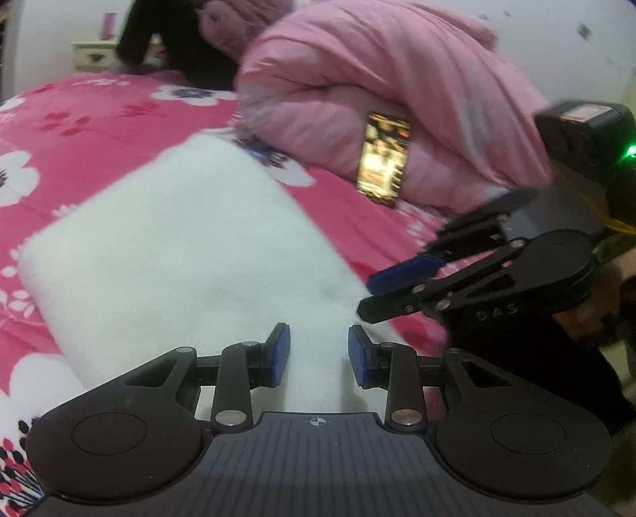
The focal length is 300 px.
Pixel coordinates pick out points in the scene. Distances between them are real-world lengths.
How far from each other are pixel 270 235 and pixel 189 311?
0.272 feet

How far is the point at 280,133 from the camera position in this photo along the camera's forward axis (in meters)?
0.468

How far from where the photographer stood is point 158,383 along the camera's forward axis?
77 mm

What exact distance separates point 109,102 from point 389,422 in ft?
2.580

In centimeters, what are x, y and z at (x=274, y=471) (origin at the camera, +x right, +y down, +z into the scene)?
(-0.9, 3.9, 4.6)

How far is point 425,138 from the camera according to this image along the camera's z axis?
1.558ft

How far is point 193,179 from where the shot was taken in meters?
0.211

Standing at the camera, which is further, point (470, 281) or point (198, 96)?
point (198, 96)

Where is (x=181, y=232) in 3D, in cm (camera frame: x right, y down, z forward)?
(-9.5, -2.1, 18.6)

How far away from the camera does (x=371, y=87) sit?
43.6 centimetres

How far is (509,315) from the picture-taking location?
4.67 inches

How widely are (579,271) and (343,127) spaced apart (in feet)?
1.426

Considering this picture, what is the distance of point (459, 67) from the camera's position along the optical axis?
377 mm

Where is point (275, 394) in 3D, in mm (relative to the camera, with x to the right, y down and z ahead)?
(-24, 68, 144)

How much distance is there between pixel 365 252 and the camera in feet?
1.216

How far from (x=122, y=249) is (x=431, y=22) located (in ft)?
1.828

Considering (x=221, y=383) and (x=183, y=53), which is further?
(x=183, y=53)

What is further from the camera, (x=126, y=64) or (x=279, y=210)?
(x=126, y=64)

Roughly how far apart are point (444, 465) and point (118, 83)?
39.20 inches

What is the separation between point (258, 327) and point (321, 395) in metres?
0.054

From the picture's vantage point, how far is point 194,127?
49.4 centimetres

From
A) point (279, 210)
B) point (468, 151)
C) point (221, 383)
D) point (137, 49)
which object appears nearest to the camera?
point (221, 383)

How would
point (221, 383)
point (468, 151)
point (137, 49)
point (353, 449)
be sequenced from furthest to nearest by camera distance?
point (137, 49)
point (468, 151)
point (221, 383)
point (353, 449)
